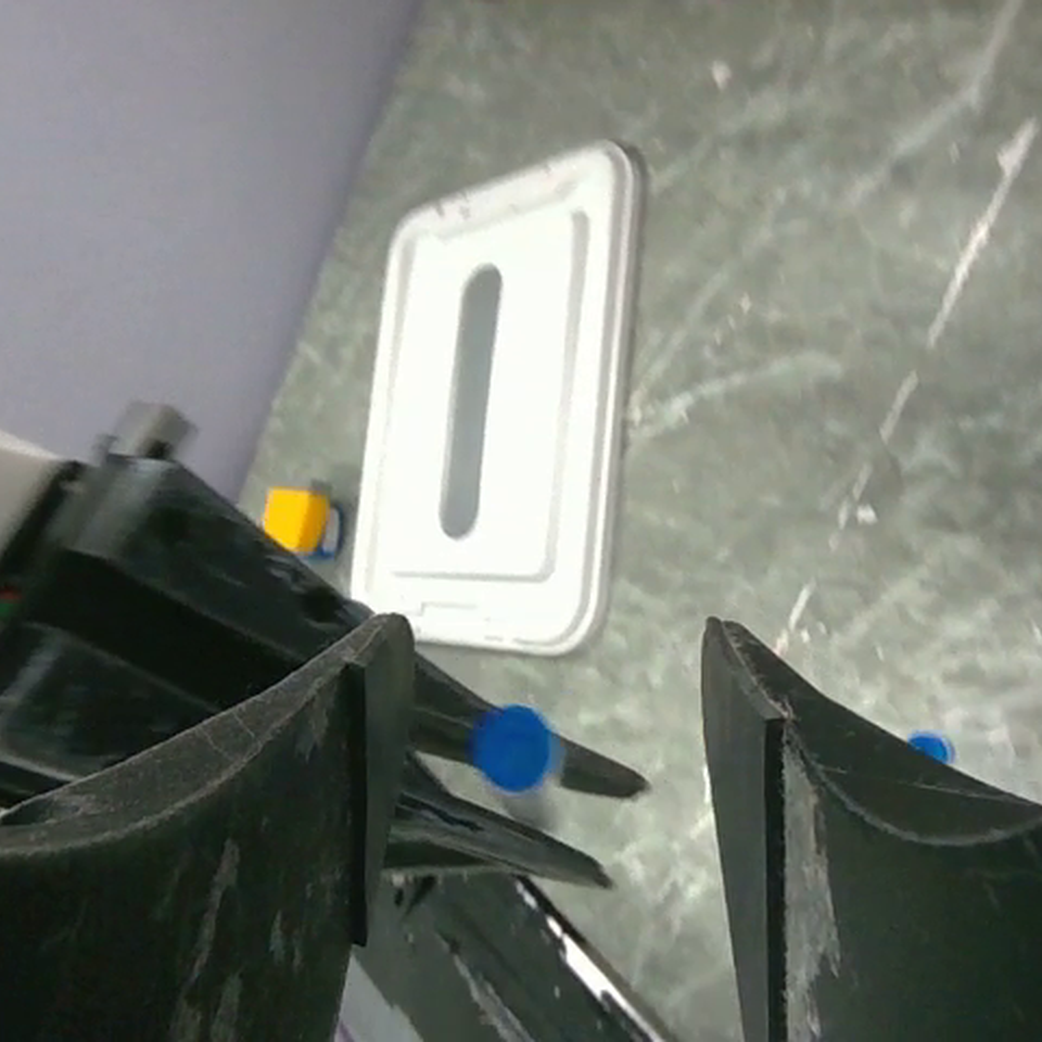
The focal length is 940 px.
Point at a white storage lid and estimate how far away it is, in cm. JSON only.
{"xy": [511, 265], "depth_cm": 58.0}
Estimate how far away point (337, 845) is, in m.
0.10
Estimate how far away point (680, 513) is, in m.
0.48
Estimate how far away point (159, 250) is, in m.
0.68
